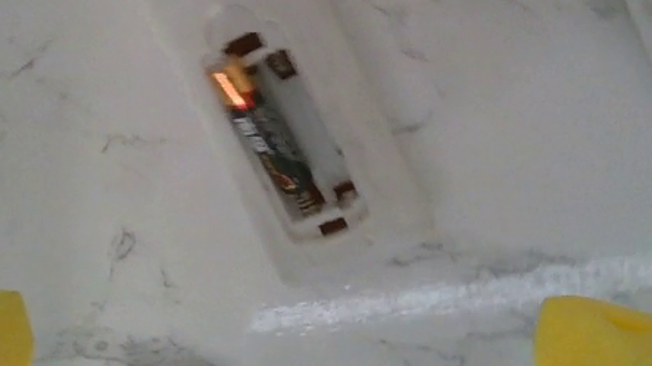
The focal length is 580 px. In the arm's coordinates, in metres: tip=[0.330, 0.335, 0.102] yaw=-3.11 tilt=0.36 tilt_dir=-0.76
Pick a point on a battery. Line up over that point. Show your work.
Battery: at (258, 122)
Going straight down, the gripper lands at: (347, 191)
Offset right in the picture ~ -0.024 m
Offset up in the picture ~ 0.019 m
Picture right, in the arm's axes = (cos(yaw), sin(yaw)) = (cos(-3.11), sin(-3.11)) = (-1.000, -0.032)
Picture up, in the arm's axes = (-sin(yaw), cos(yaw)) = (0.032, -1.000)
Move = offset right * picture right + offset up * picture up = -0.024 * (-1.000, -0.032) + 0.019 * (0.032, -1.000) = (0.025, -0.018) m
Target = tip + move = (0.330, 0.335) + (0.025, -0.018) = (0.355, 0.317) m
Distance to move = sqrt(0.025**2 + (-0.018)**2) = 0.031 m
Already lined up (within 0.02 m)? 0.031 >= 0.02, so no
